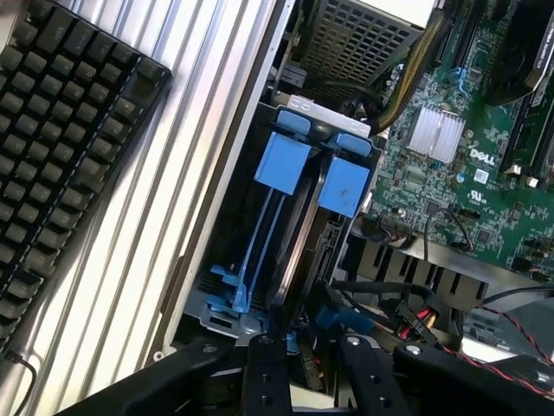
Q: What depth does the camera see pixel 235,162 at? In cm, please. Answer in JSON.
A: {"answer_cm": 15.7}
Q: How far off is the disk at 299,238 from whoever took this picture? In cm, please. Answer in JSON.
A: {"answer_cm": 18.3}
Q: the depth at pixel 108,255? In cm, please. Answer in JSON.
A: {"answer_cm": 32.2}
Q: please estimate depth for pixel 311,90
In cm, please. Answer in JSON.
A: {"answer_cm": 24.0}
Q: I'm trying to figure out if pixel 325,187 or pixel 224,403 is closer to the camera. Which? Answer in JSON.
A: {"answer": "pixel 224,403"}
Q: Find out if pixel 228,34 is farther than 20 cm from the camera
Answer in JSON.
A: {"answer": true}
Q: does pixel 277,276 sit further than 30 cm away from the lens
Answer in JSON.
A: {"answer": false}
